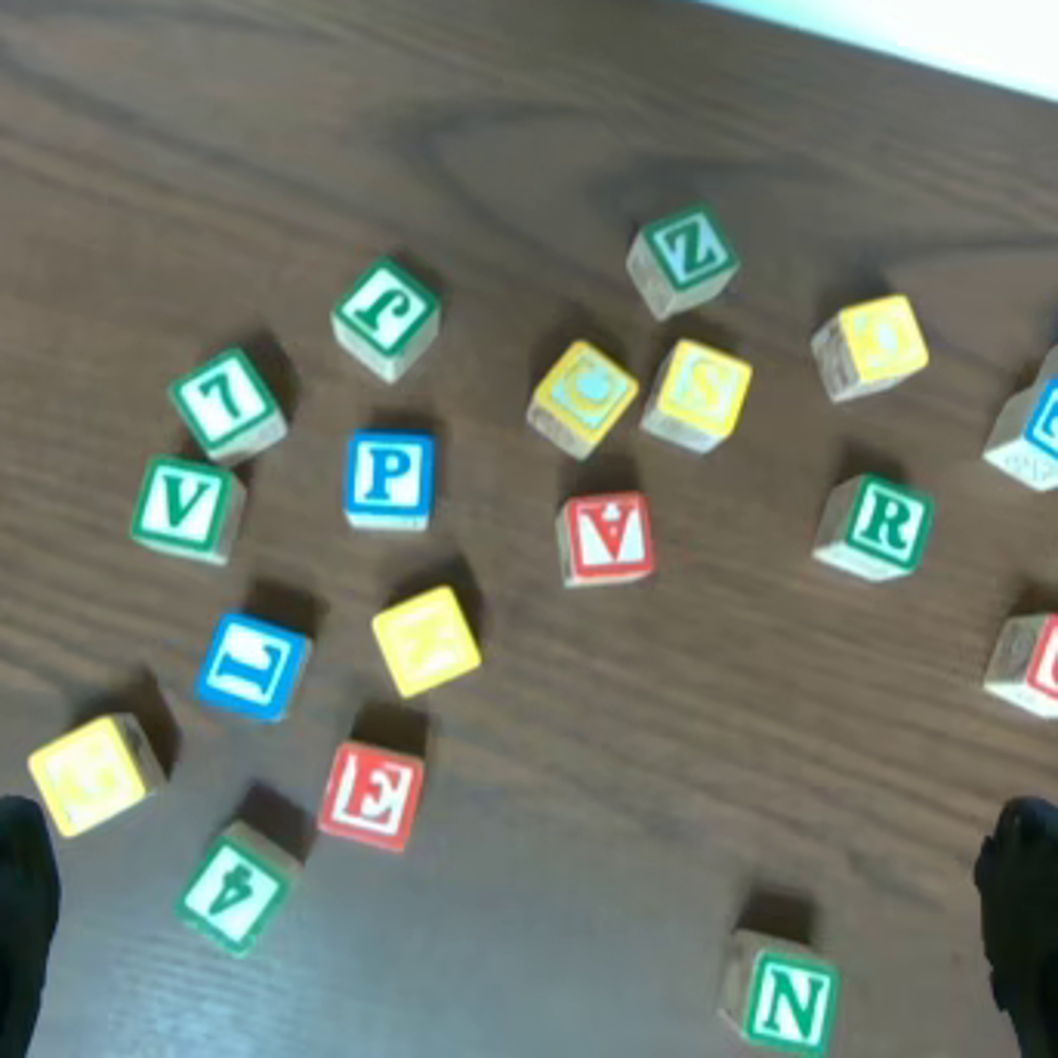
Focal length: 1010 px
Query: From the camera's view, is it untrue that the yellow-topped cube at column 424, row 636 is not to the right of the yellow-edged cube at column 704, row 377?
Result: No.
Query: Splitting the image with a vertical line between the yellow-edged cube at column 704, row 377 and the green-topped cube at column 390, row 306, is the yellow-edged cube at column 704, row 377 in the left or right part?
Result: Right.
